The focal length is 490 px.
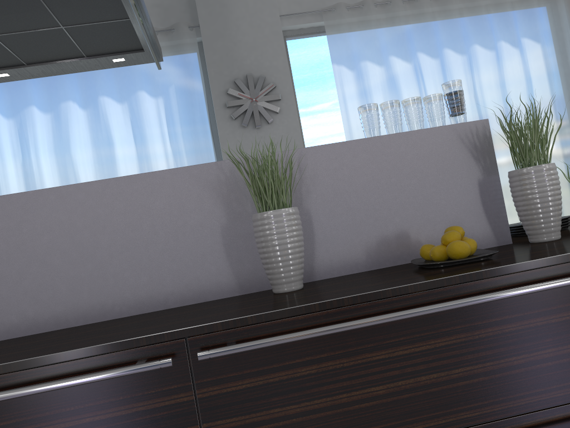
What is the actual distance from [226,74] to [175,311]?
3467mm

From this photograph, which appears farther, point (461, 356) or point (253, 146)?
point (253, 146)

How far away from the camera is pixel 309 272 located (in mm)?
1643

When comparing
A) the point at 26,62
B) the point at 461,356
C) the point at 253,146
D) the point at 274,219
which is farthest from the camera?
the point at 253,146

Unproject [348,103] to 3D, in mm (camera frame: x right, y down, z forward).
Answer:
(616, -1068, 4769)

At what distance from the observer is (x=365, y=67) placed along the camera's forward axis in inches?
189

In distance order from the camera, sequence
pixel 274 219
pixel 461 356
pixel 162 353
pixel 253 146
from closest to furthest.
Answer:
pixel 162 353 < pixel 461 356 < pixel 274 219 < pixel 253 146

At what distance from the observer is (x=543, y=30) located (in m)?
4.99

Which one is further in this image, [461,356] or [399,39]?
[399,39]

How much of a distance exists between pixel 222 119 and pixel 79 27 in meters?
2.45

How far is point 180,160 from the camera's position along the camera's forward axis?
4.56 meters

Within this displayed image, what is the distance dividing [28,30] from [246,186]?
1.28m

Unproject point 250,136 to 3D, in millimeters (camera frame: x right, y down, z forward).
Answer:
(-315, -710, 4543)

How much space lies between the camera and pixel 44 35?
6.94ft

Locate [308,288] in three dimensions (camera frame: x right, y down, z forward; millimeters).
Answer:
(70, 221, 1469)

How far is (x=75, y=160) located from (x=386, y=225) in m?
3.62

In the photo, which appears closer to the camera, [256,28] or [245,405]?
[245,405]

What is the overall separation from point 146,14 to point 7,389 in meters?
1.59

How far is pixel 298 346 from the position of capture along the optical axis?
1.15m

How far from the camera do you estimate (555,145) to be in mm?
4936

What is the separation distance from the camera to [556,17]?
501cm

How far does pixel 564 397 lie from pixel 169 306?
113 centimetres

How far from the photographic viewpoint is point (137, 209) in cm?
159
